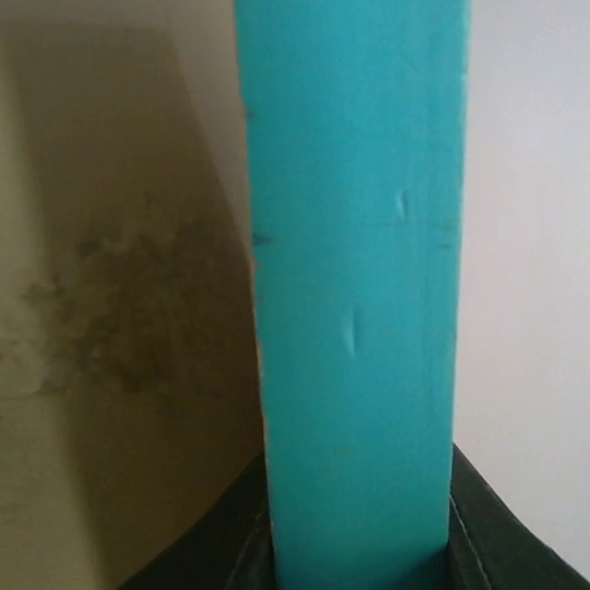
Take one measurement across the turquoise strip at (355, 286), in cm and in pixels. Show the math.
Real span ≈ 2.7 cm
Opposite edges: (255, 286), (456, 286)
Span in pixels = 456 − 255 = 201 px
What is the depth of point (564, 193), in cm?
52.3
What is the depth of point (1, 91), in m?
0.171
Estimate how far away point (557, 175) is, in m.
0.521
